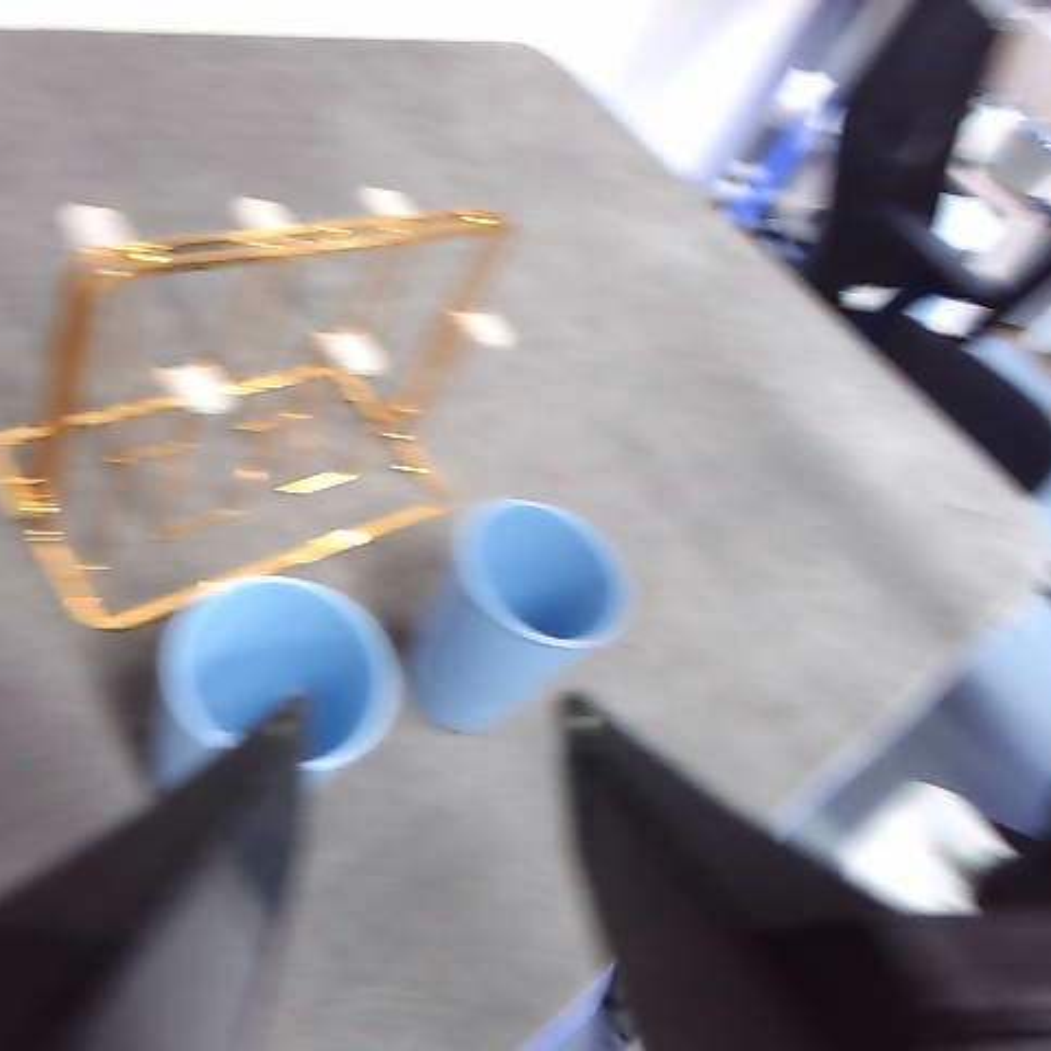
In camera coordinates, the blue cup seen at (533,596) has a depth of 0.506 meters.
The real width of the blue cup seen at (533,596) is roughly 0.076 meters.
